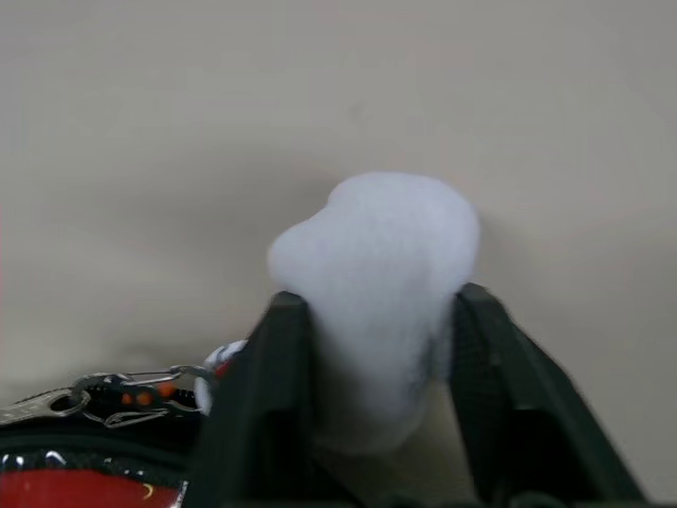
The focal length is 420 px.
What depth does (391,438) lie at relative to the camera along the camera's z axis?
0.084 meters

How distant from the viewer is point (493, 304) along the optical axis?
7.5 cm

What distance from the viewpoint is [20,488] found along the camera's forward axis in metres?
0.091

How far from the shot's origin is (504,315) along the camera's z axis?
2.84 inches

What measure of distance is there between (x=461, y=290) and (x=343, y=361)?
0.088ft

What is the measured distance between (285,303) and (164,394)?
0.148 feet

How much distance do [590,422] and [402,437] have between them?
0.118ft

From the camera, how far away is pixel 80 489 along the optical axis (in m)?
0.090

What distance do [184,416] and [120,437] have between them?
1.5 cm

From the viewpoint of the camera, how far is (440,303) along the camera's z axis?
8.1 cm

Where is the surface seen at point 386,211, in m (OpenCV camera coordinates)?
(0.011, -0.009, 0.083)

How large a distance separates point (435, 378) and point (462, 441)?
1.3 cm

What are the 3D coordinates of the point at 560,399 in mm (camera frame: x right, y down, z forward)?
(35, 22, 63)

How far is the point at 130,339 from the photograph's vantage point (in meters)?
0.122

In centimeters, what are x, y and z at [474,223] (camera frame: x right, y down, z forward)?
(3.1, -0.7, 9.2)

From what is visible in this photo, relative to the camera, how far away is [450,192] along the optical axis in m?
0.094

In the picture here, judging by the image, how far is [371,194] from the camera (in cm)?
8.7

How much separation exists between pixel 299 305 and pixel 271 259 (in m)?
0.017
